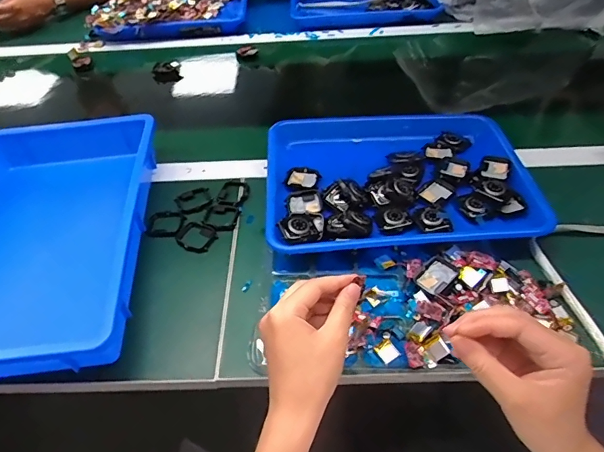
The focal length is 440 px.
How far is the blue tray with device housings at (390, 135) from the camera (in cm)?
57.3
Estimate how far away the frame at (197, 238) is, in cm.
55.1
